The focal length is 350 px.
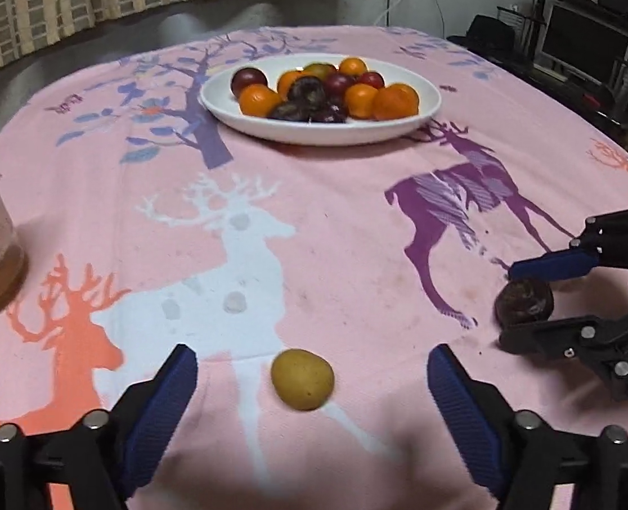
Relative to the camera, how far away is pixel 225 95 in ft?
1.14

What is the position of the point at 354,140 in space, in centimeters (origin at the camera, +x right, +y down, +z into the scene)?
(3.3, -9.2, 26.9)

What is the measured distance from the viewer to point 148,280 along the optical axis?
188 millimetres

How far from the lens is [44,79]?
0.74 metres

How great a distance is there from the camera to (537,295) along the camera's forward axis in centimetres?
15.6

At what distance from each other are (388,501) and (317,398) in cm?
5.5

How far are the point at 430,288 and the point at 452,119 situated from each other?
10.04 inches

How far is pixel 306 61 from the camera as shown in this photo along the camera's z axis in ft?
1.38

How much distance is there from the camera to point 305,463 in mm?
125

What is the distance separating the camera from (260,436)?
5.23 inches

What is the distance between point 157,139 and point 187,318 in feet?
0.72

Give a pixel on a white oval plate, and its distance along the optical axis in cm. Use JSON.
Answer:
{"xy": [406, 129], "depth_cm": 28.0}

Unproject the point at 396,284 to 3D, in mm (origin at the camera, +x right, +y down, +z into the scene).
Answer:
(47, 17, 194)

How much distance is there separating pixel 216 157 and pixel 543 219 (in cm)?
28.0

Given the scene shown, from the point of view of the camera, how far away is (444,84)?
1.446 ft

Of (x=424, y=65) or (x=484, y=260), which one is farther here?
(x=424, y=65)

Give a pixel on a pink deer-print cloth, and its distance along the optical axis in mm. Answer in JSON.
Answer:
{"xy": [260, 239], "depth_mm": 216}

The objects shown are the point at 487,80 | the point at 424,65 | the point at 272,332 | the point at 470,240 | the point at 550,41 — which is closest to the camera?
the point at 272,332

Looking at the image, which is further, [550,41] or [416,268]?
[550,41]

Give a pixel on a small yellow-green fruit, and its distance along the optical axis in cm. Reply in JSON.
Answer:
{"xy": [303, 379], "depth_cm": 13.4}
